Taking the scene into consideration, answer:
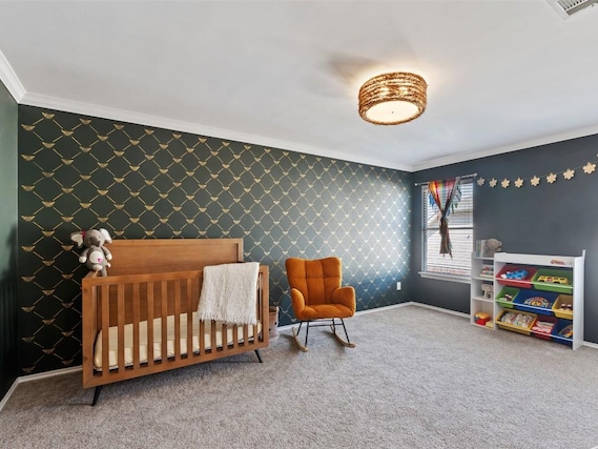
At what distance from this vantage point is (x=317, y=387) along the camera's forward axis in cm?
225

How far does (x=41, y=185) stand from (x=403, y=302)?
183 inches

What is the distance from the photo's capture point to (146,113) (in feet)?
9.42

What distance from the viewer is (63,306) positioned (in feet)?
8.53

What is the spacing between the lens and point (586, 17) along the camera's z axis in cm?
146

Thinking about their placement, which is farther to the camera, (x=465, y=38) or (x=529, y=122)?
(x=529, y=122)

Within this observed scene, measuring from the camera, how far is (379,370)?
2501 millimetres

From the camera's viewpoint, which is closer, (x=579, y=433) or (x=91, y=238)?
(x=579, y=433)

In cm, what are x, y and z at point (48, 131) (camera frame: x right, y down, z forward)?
(-207, -77, 259)

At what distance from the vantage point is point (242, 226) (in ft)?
11.2

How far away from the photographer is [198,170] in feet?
10.5

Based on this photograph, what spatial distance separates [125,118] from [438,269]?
174 inches

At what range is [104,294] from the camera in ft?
6.88

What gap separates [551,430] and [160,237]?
332 centimetres

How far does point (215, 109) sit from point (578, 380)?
12.4ft

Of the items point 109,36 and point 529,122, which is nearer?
point 109,36

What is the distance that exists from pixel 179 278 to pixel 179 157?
4.41 feet

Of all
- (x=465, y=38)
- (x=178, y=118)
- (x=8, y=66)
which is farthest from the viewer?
(x=178, y=118)

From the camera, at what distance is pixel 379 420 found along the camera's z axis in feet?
6.07

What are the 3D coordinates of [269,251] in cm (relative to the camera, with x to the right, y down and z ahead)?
(-34, 33, 356)

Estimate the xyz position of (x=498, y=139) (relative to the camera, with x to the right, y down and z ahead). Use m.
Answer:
(2.36, -1.00, 3.40)

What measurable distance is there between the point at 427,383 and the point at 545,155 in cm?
295

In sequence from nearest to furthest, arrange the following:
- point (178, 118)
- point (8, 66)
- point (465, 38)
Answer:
point (465, 38)
point (8, 66)
point (178, 118)
